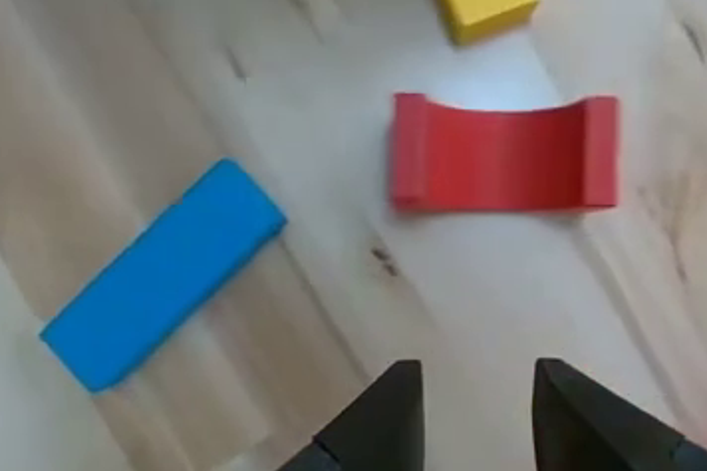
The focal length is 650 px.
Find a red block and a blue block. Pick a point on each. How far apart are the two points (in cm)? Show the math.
Red block: at (501, 150), depth ≈ 19.0 cm
Blue block: at (163, 275), depth ≈ 18.6 cm
Difference in the image plane ≈ 10.5 cm
Depth difference = 19.0 − 18.6 = 0.4 cm
Distance = √(difference in the image plane² + depth difference²) = √(10.5² + 0.4²) = 10.5 cm
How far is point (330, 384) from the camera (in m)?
0.202
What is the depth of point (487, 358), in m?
0.202
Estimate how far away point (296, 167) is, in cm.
20.0
